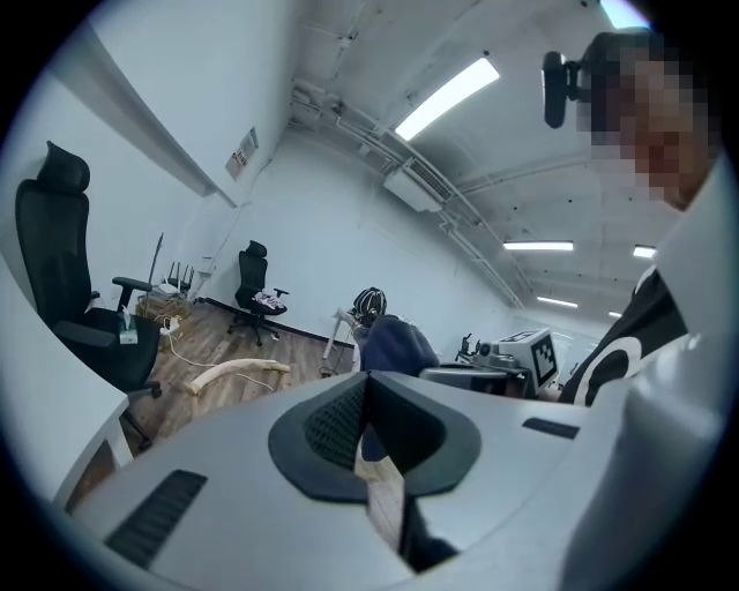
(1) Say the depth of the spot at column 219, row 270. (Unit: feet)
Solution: ~6.6 ft.
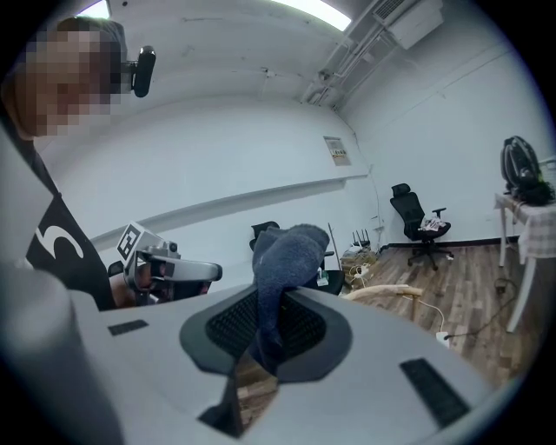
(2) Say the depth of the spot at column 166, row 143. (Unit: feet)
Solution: ~3.8 ft.
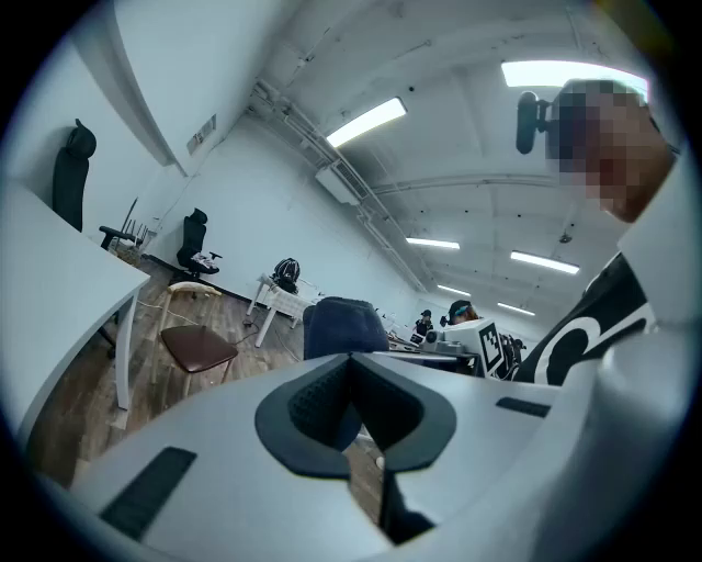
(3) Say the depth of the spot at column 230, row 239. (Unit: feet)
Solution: ~8.2 ft.
